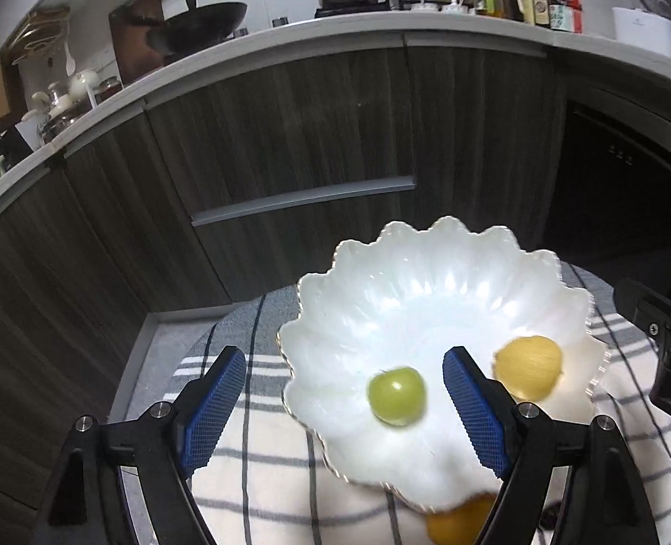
Report the depth value at the small round green fruit located at (395, 402).
~20 centimeters

quick check: the grey-striped cloth located at (269, 489) or the white scalloped glossy bowl located at (425, 271) closer to cam?
The grey-striped cloth

Is the camera closer to the surface at (357, 526) than to the surface at (598, 261)?
Yes

Distance of the surface at (305, 490) from the lens?
~20 centimeters

Estimate the camera's range to the surface at (204, 459).
~7 centimeters

From the camera's point of view, which is nearer: the surface at (422, 228) or the surface at (525, 281)?
The surface at (525, 281)

If I'm looking through this camera, how far away is the surface at (553, 288)?
~24 centimeters

Checking: how far is the grey-striped cloth located at (269, 489) from the small round green fruit located at (395, 402)?
~13 centimeters

